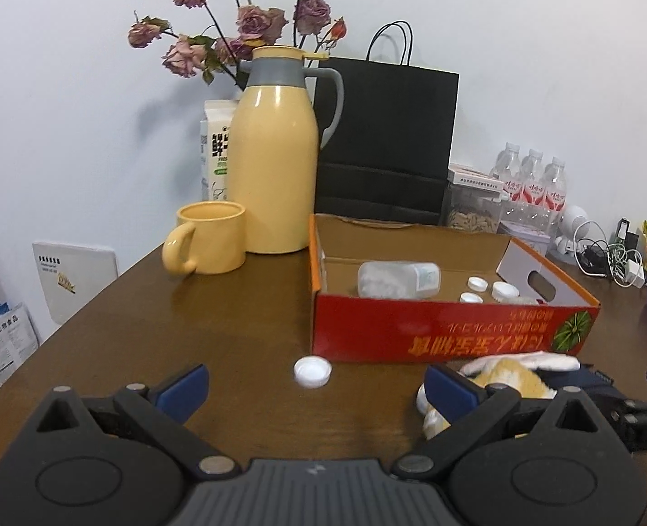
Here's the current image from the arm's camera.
Work out how far the spot at pixel 260,276 is from the camera's viewpoint. Answer in a sentence. It's roughly 43 centimeters from the lens.
In this picture, how far from the camera is the spot at pixel 238,412? Answer in a sentence. Its depth is about 23 centimeters.
Compute the depth of the spot at pixel 92,418 in camera coordinates. Tell me briefly. About 6 centimeters from the camera.
Work out how far the spot at pixel 199,411 is from the spot at pixel 92,418. Tell me briefly. Roughly 18 centimeters.
How far is the spot at pixel 238,412 from the spot at pixel 260,276? Tell me briefly. Looks like 22 centimeters.
How far away does the spot at pixel 510,268 sit from the point where this was shot? Tell me briefly. Looks like 47 centimeters.
Does the spot at pixel 483,338 lie farther from the camera than the spot at pixel 457,387? yes
